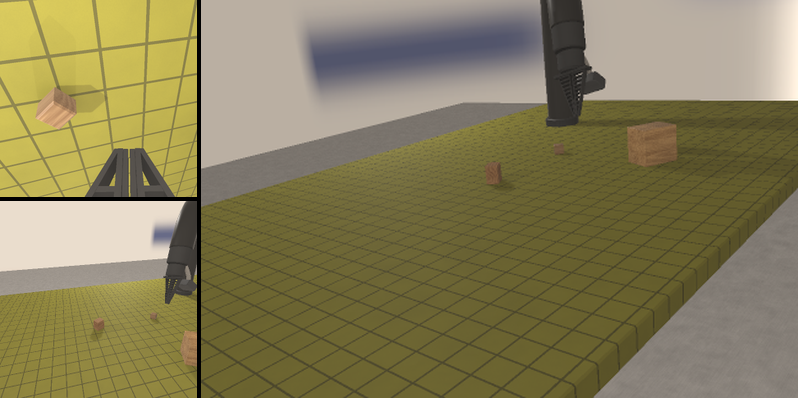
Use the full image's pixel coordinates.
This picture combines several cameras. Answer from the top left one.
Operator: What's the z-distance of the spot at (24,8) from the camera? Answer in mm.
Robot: Around 112mm.
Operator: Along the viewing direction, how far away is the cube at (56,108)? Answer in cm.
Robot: Around 13.3cm.
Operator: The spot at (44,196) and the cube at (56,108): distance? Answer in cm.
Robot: Around 15.8cm.
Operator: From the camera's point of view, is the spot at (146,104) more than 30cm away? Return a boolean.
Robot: False
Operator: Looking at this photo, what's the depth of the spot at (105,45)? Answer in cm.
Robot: Around 13.0cm.
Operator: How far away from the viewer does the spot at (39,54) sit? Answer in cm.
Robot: Around 12.9cm.
